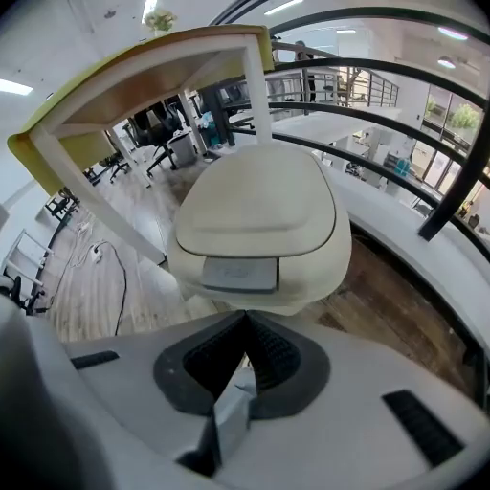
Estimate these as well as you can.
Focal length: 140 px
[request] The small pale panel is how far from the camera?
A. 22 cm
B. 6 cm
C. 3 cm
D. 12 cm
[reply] D
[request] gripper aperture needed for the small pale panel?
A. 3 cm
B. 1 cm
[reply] A
